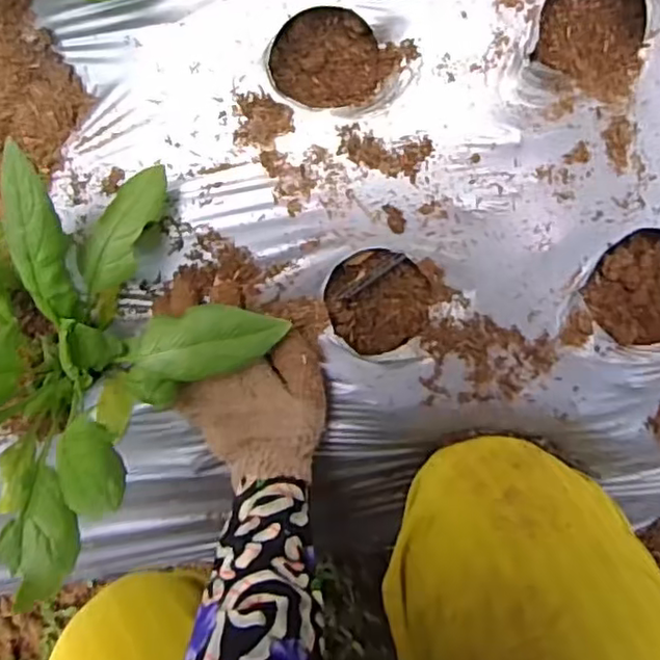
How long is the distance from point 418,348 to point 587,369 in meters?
0.122

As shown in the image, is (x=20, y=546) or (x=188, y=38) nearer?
(x=20, y=546)

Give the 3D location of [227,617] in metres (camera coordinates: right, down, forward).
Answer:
(-0.063, 0.170, 0.418)

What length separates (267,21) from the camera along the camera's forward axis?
453 mm

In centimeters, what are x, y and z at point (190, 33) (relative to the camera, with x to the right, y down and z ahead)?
(-10.4, -22.2, 46.0)

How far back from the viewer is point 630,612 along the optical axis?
43.6 cm

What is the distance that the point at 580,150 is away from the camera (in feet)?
1.508

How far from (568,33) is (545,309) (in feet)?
0.682

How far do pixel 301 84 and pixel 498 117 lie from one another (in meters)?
0.148

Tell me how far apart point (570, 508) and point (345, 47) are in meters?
0.365

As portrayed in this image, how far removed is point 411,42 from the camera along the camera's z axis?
45.3 cm

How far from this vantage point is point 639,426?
51.6 centimetres

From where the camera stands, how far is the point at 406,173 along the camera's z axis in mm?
463

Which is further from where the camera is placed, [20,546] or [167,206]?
[167,206]

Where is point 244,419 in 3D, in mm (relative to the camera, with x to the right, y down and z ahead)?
(-65, 63, 499)

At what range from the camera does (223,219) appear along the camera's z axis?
47.3 centimetres

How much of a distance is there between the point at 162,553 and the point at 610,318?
442mm

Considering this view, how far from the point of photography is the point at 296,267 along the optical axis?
0.482 m

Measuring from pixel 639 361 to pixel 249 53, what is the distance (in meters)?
0.359

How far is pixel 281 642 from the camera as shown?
40.7cm
